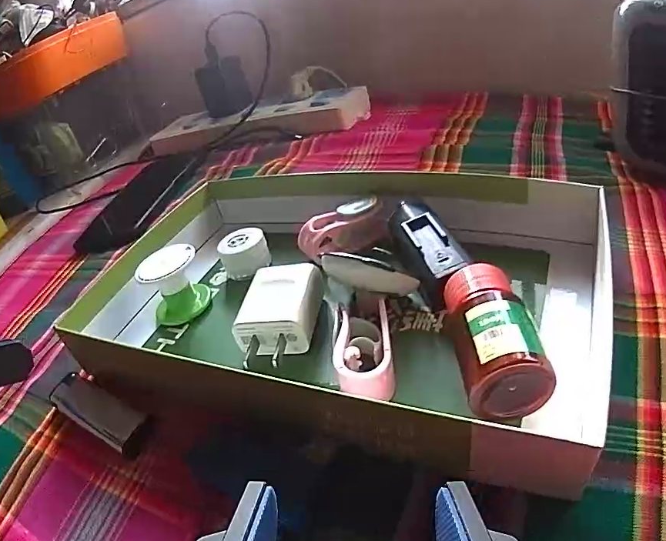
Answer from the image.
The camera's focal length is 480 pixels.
Query: Report the depth value at the surface at x=640, y=215. Answer in cm.
Result: 24.6 cm.
Query: How far is the green tray located at x=532, y=455 to the surface at x=136, y=222? Answer in cm.
Result: 34.4 cm.
Query: The surface at x=244, y=168 — depth? Answer in cm.
Result: 41.0 cm.
Query: Is the green tray located at x=532, y=455 or the surface at x=140, y=457 the nearer one?
Result: The green tray located at x=532, y=455.
Query: Find the depth of the surface at x=465, y=26. Answer in cm.
Result: 44.7 cm.
